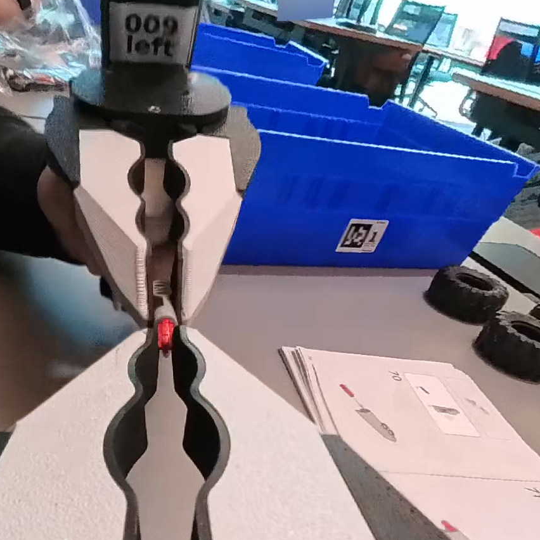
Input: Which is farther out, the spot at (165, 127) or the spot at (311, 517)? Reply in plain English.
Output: I think the spot at (165, 127).
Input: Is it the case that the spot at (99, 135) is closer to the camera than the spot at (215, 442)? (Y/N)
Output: N
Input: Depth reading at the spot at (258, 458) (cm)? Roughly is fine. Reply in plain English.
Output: The depth is 9 cm.
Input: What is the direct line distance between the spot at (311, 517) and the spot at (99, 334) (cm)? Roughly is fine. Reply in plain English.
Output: 24 cm
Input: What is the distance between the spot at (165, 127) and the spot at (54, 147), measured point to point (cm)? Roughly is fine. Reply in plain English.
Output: Estimated: 5 cm.
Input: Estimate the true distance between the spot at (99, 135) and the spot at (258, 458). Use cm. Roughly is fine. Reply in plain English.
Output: About 17 cm, straight-line.
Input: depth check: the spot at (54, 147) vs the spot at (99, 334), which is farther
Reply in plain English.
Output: The spot at (99, 334) sits farther back.
